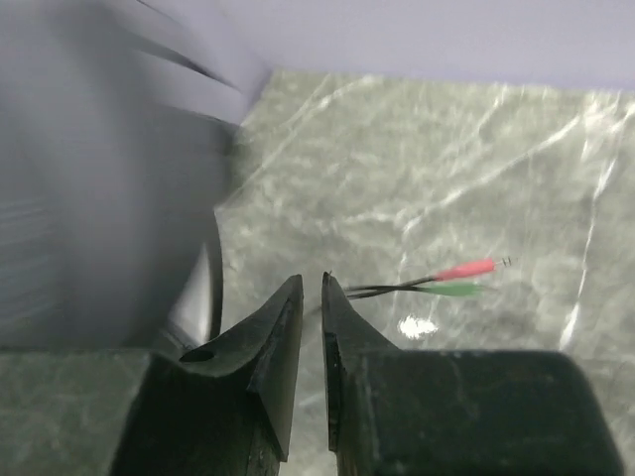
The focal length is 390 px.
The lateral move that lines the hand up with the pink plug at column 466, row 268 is 5 inches to the right.
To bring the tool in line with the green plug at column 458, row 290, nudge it right.
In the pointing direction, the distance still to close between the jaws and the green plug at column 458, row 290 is 3 inches.
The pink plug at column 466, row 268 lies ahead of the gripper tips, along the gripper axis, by 4 inches.
